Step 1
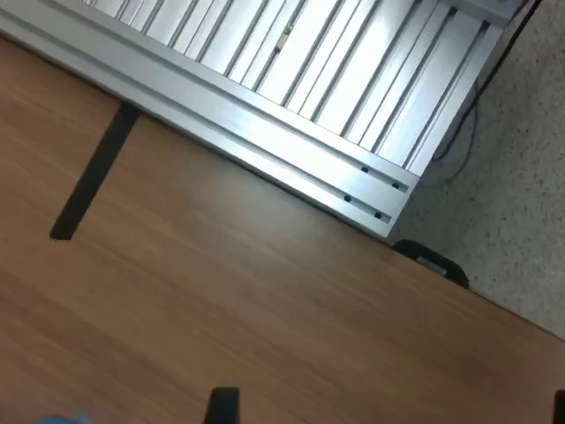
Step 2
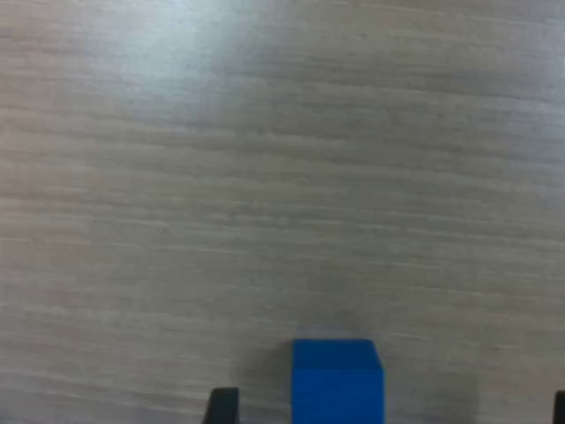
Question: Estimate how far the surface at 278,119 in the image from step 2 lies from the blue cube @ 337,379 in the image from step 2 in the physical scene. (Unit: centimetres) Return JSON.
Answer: {"value_cm": 7.9}

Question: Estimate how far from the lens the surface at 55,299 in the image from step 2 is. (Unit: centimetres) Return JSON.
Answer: {"value_cm": 17.4}

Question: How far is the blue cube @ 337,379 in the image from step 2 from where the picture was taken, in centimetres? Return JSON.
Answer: {"value_cm": 14.7}

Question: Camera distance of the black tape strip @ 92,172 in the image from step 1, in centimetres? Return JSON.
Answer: {"value_cm": 56.0}

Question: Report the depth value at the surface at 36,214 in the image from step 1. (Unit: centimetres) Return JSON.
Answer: {"value_cm": 56.5}

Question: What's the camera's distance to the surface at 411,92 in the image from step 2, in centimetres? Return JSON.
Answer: {"value_cm": 16.6}

